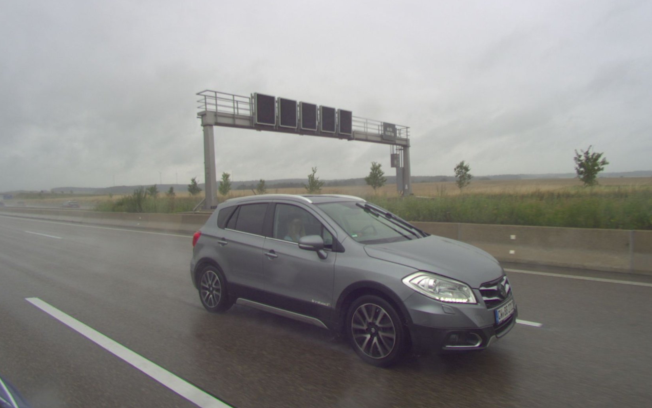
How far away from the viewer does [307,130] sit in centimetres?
2403

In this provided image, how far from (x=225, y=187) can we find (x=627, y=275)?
59005mm

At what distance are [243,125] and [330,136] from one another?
22.0 feet

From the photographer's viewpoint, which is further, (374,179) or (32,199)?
(374,179)

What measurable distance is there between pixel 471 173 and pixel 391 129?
32.1ft

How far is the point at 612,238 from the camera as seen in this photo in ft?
26.9

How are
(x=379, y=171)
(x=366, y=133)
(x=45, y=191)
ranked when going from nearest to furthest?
(x=45, y=191)
(x=366, y=133)
(x=379, y=171)

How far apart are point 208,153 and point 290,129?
215 inches

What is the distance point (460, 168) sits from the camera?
37031mm

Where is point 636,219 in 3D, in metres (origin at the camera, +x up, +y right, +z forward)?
(-0.31, 6.60, 8.52)

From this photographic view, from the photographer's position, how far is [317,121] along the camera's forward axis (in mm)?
24532

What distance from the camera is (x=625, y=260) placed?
313 inches

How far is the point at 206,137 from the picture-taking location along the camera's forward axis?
1918 cm

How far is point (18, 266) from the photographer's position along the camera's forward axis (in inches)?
360

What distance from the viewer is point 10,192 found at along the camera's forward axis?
3.61m

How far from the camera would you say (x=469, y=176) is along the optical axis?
36635 millimetres

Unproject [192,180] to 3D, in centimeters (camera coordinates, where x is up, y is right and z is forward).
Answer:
(403, -2368, 6941)

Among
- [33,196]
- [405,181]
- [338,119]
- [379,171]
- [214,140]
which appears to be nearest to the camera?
[33,196]

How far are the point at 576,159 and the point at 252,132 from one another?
25103mm

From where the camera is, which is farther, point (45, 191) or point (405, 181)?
point (405, 181)

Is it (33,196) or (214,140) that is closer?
(33,196)

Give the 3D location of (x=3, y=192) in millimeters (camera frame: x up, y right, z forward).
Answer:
(107, -2964, 3585)

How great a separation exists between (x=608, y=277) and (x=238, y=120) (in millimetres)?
17061
